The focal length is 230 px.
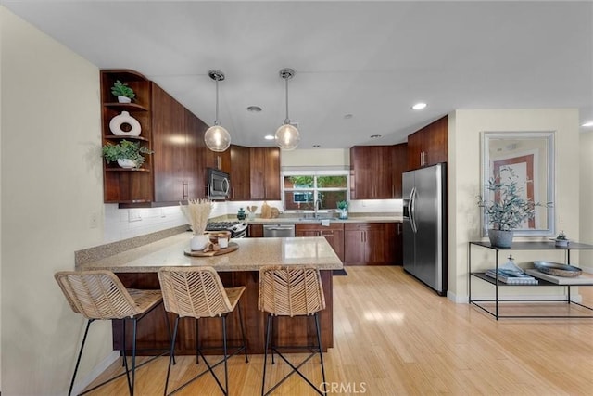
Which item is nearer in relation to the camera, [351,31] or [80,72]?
[351,31]

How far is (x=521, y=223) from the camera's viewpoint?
2.79 m

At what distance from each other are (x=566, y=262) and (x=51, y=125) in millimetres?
5187

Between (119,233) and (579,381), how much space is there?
12.3 feet

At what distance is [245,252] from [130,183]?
45.3 inches

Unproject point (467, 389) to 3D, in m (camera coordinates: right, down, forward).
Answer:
(1.17, 1.32, 1.58)

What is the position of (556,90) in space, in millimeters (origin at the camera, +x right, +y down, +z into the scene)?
(2580, -1067, 2283)

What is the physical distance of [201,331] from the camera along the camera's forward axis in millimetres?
1950

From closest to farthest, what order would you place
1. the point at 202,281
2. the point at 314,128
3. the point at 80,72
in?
1. the point at 202,281
2. the point at 80,72
3. the point at 314,128

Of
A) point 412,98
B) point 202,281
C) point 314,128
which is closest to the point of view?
point 202,281

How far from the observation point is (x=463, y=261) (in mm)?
2840

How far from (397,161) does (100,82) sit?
4577 millimetres

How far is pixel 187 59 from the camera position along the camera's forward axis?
5.51 feet

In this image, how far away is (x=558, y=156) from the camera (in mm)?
2781

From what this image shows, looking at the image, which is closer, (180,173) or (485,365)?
(485,365)

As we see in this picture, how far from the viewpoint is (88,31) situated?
1.41 m

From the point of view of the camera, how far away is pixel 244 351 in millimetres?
1957

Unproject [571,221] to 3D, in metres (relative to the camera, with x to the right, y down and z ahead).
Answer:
(3.33, 0.28, 2.79)

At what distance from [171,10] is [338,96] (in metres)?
1.56

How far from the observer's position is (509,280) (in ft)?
8.18

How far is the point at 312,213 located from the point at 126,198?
11.8 ft

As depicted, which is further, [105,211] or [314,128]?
[314,128]

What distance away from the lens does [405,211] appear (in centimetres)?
391
